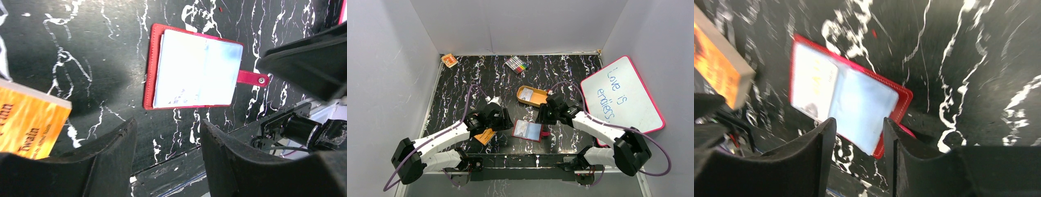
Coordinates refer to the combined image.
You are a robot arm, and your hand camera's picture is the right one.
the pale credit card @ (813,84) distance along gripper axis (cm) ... 7.6
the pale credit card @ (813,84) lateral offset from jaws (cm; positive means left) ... 6.0
